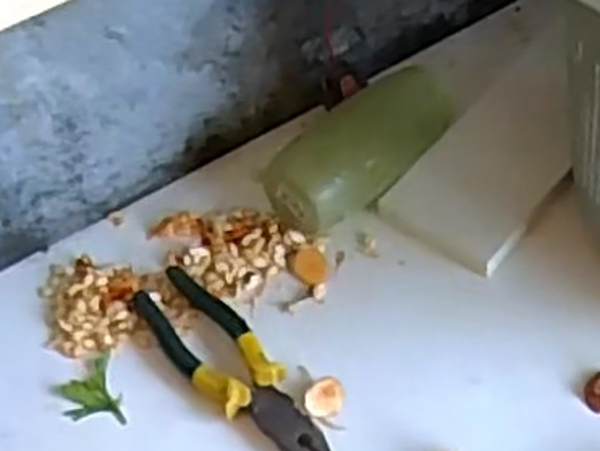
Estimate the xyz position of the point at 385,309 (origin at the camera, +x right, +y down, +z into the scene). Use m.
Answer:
(0.061, 0.059, 0.715)

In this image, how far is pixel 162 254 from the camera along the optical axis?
2.513 feet

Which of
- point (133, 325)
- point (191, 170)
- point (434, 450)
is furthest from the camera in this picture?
point (191, 170)

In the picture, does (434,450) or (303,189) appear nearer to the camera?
(434,450)

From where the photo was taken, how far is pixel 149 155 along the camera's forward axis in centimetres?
79.0

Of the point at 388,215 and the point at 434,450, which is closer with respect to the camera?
the point at 434,450

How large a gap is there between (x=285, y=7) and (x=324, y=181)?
14.0 cm

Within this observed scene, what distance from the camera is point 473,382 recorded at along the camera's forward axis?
2.211ft

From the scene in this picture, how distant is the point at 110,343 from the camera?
718mm

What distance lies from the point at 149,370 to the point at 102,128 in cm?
17.9

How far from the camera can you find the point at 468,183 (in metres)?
0.798

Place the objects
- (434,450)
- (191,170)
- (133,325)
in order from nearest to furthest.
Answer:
(434,450)
(133,325)
(191,170)

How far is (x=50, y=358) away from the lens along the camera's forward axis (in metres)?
0.720

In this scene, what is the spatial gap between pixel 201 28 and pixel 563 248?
0.990 feet

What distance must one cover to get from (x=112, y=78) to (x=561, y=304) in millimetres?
350

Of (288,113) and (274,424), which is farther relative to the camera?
(288,113)

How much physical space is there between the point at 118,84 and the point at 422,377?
296 millimetres

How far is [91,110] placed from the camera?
0.727 metres

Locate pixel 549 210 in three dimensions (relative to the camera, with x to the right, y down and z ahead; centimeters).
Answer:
(18.0, -1.0, 72.6)

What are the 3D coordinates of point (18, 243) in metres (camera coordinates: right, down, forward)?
(-0.211, 0.013, 0.770)

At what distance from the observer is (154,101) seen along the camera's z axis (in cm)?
75.4

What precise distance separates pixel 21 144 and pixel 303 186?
0.198 metres

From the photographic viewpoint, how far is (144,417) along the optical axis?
2.235 ft
